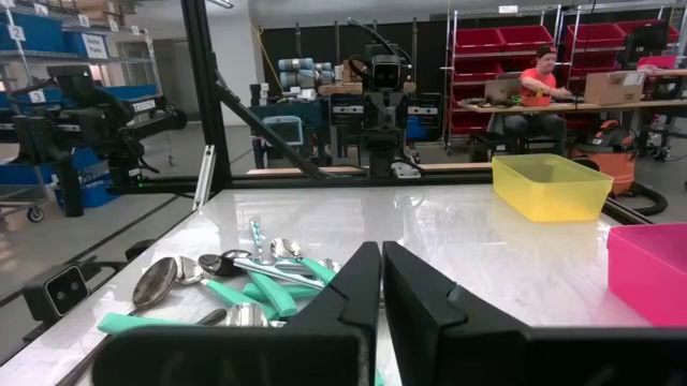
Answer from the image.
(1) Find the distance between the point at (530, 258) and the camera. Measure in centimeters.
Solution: 44.9 cm
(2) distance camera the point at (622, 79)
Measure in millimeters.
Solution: 2669 mm
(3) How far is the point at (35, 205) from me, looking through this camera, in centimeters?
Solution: 303.8 cm
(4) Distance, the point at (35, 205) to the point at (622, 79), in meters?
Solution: 5.005 m
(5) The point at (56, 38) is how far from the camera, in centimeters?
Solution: 317.2 cm
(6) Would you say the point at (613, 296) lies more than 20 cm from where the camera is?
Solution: yes
